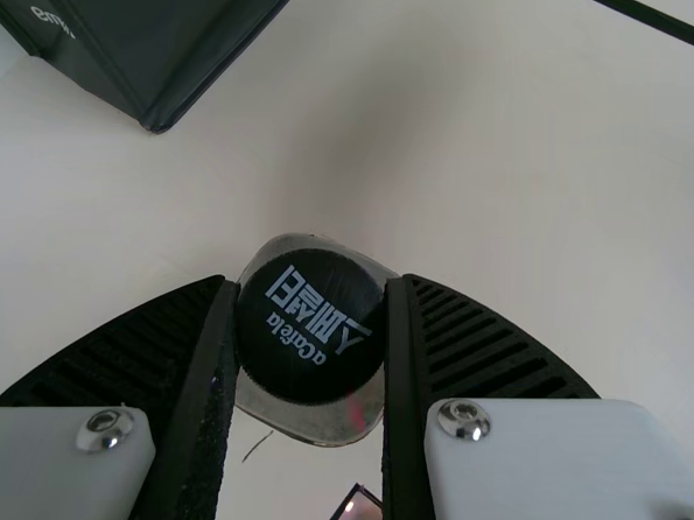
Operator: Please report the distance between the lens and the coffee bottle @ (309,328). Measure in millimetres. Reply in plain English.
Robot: The estimated depth of the coffee bottle @ (309,328) from the camera is 114 mm.
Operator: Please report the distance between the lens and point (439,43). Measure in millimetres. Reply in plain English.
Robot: The estimated depth of point (439,43) from the camera is 329 mm.
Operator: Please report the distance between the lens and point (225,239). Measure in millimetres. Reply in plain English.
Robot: The estimated depth of point (225,239) from the camera is 291 mm.
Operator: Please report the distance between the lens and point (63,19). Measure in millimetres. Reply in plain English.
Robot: The estimated depth of point (63,19) from the camera is 237 mm.
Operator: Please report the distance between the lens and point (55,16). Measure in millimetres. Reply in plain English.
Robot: The estimated depth of point (55,16) from the camera is 243 mm.
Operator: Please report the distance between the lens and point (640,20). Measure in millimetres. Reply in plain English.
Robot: The estimated depth of point (640,20) from the camera is 332 mm.
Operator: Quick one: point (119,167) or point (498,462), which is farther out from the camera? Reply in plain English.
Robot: As for point (498,462) and point (119,167), the farther away is point (119,167).
